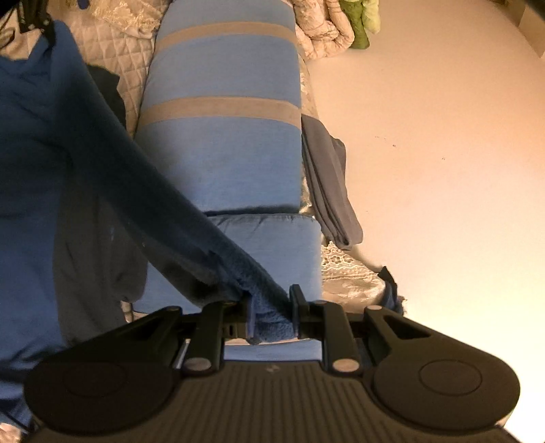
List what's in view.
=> A black gripper, blue bundles with tan bands, a folded grey cloth, dark blue and black fabric, quilted pale fabric, and some peach and green cloth against a pale wall.
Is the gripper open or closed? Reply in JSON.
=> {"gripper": "closed"}
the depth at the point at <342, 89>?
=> 75.6 centimeters.
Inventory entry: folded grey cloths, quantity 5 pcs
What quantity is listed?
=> The listed quantity is 5 pcs.
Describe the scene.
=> A black two-sided gripper is at the bottom of the view, with dark blue fabric stretching up from it to the left. Behind it are blue bundles with tan bands, a folded grey cloth and pale quilted fabric. A plain pale wall fills much of the right side.
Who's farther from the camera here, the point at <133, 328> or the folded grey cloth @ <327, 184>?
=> The folded grey cloth @ <327, 184>.
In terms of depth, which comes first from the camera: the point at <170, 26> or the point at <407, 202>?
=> The point at <170, 26>.
